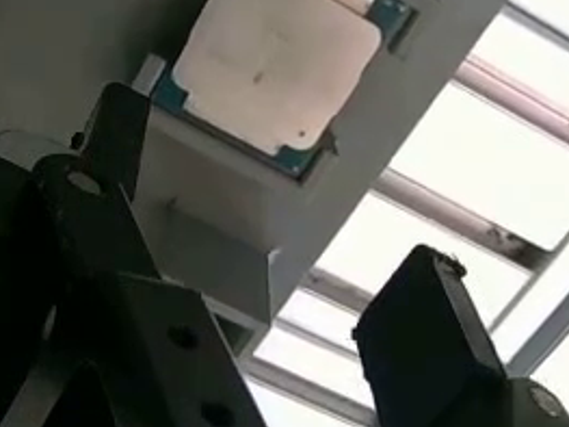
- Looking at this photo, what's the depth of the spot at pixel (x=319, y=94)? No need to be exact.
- Around 22 centimetres.
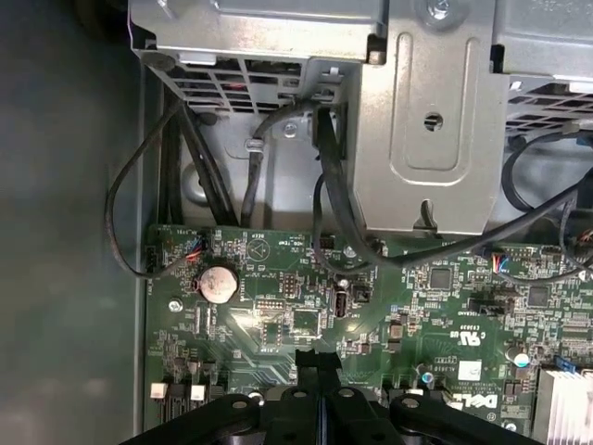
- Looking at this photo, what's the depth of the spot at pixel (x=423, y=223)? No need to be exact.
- Around 12 centimetres.
